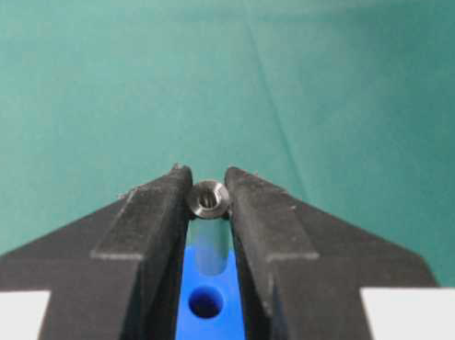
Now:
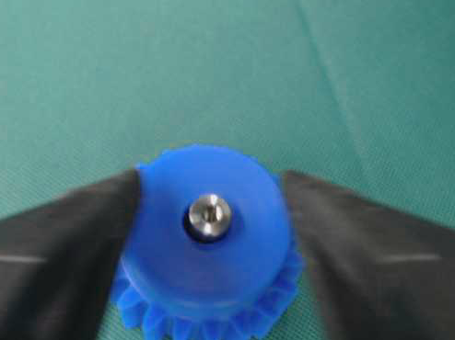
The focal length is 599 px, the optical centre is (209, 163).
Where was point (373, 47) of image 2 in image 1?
[339, 164]
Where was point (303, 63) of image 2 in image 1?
[283, 176]
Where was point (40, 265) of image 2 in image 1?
on the gripper
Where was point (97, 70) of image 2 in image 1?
[122, 176]
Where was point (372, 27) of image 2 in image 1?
[338, 148]
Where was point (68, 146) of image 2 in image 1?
hidden
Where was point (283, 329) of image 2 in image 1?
on the gripper
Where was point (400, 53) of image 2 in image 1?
[359, 170]
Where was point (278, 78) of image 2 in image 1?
hidden
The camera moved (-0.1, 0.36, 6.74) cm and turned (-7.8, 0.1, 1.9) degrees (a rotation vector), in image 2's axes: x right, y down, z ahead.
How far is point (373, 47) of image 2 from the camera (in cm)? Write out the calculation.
Same point in image 1: (339, 164)
Lens distortion: small
Corrected for the turn = (339, 164) rotated by (7.8, -0.1, -1.9) degrees = (338, 78)
Parallax in x = 338 - 373 = -35 px
Pixels from centre = 338 - 209 = 129 px
Depth = (focal length * move right - pixels from centre * move ahead) / parallax = (599 * (-0.1) - 129 * 6.74) / (-35) = (-59.9 - 869.46) / (-35) = -929.36 / (-35) = 26.6 cm
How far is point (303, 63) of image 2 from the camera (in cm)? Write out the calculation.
Same point in image 1: (283, 176)
Lens distortion: small
Corrected for the turn = (283, 176) rotated by (7.8, -0.1, -1.9) degrees = (281, 92)
Parallax in y = 92 - 63 = 29 px
Pixels from centre = 92 - 163 = -71 px
Depth = (focal length * move down - pixels from centre * move ahead) / parallax = (599 * 0.36 - (-71) * 6.74) / 29 = (215.64 - (-478.54)) / 29 = 694.18 / 29 = 23.9 cm
